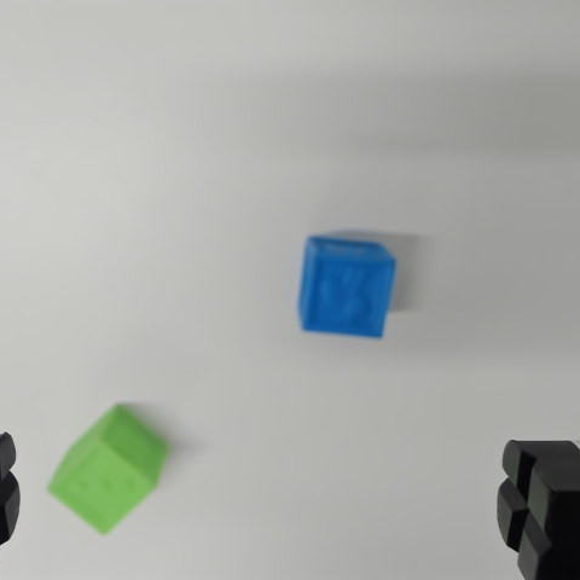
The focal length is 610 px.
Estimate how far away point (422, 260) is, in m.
0.441
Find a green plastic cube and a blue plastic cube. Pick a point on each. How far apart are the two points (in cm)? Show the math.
Green plastic cube: at (108, 471), depth ≈ 42.2 cm
Blue plastic cube: at (347, 274), depth ≈ 39.2 cm
Difference in the image plane ≈ 21.0 cm
Depth difference = 42.2 - 39.2 = 3.0 cm
Straight-line distance = √(difference in the image plane² + depth difference²) = √(21.0² + 3.0²) = 21.2 cm
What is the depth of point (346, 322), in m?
0.398
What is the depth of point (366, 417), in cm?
47.2
